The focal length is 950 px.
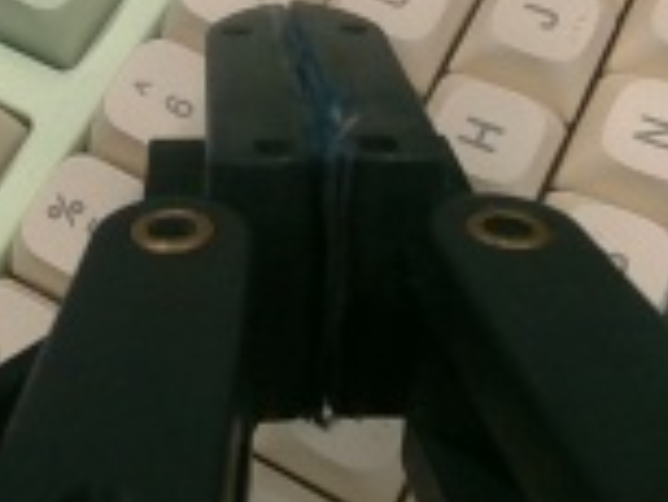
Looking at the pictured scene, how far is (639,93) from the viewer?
12.2 cm

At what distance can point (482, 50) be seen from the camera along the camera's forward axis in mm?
125

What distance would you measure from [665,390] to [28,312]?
0.246 ft

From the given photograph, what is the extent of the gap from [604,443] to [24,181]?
0.088m

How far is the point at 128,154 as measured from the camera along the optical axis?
0.383ft

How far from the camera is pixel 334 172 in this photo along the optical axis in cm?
7.9

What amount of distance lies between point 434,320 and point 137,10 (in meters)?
0.076

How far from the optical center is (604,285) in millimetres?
69

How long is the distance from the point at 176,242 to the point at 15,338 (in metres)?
0.044

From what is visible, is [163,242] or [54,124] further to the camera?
[54,124]

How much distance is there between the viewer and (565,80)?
0.124 m

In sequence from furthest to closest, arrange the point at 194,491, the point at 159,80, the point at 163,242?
the point at 159,80
the point at 163,242
the point at 194,491

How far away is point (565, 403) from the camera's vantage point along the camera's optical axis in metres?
0.058

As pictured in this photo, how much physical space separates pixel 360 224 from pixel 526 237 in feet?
0.045

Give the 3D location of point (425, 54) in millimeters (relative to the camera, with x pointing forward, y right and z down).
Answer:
(126, 12, -26)

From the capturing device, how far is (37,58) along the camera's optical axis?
12.8cm

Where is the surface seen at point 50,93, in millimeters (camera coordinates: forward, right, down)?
(127, -39, -22)

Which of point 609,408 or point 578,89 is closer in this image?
point 609,408

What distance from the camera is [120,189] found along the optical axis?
11.5 centimetres

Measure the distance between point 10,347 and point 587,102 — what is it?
0.081 metres

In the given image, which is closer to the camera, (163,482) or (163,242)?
(163,482)

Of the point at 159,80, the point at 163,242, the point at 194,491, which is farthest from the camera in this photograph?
the point at 159,80

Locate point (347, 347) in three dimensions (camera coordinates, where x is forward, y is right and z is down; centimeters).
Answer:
(8.2, 0.1, 0.8)
